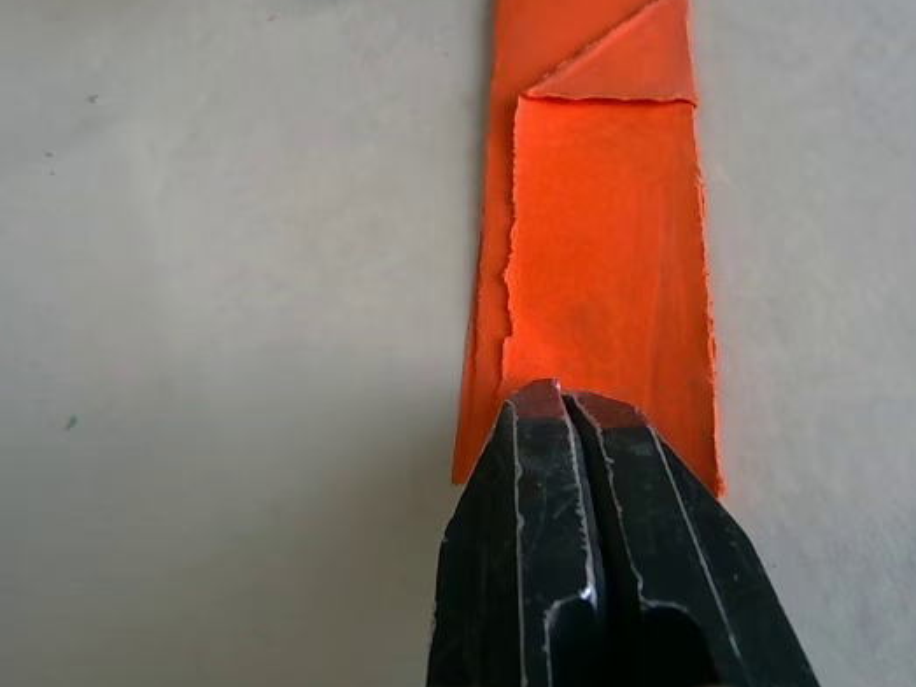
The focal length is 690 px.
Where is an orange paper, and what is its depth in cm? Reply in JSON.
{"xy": [591, 284], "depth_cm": 11.9}
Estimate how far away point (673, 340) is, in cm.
11.4
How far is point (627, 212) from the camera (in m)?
0.124
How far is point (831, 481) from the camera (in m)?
0.104
